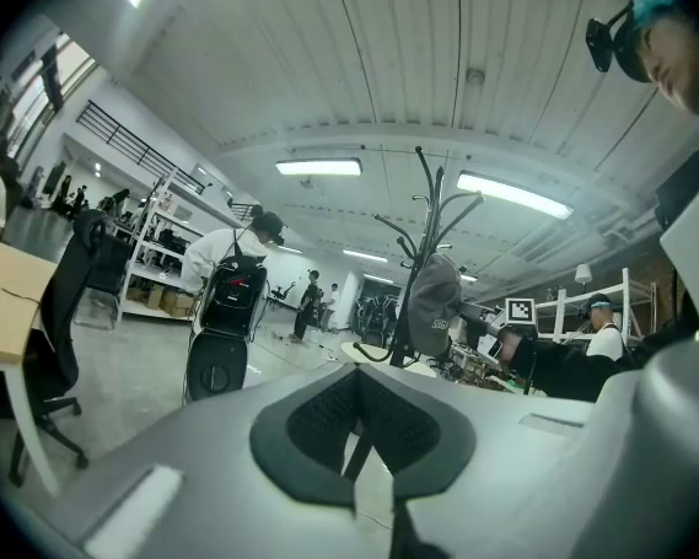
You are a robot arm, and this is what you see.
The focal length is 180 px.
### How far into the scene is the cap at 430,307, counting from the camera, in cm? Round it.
43

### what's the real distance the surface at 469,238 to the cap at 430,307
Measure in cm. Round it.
330

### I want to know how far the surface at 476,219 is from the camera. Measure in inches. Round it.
94

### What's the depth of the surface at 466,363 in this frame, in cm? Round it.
384

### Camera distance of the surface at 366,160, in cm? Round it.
208

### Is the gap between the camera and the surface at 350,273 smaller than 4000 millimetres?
No

